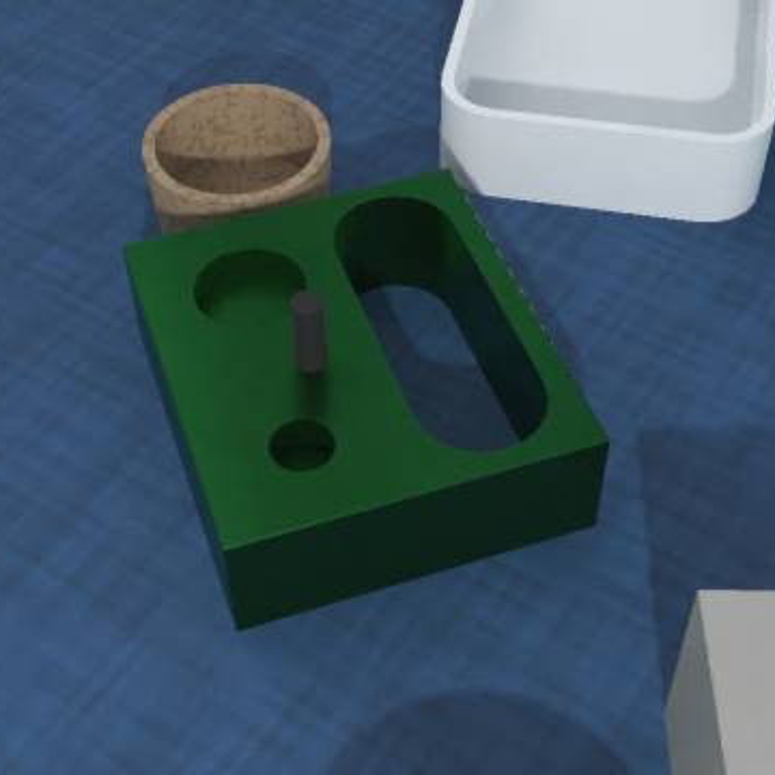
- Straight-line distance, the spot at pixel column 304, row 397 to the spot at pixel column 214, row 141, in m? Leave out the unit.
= 0.15
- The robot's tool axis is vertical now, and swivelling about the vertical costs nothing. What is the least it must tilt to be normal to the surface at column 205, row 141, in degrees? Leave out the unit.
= 87
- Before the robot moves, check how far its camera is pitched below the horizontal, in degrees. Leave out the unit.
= 48
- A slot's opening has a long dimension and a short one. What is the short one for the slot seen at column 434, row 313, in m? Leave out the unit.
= 0.04
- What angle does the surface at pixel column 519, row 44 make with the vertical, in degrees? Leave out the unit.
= 90
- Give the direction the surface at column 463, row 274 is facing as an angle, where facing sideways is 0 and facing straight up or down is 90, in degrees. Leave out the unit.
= 0
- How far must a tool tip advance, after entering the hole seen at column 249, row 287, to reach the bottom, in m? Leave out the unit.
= 0.01
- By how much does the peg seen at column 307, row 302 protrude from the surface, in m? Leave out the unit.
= 0.02
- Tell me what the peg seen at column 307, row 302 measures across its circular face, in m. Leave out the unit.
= 0.01
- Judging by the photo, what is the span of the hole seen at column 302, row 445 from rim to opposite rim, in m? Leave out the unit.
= 0.02
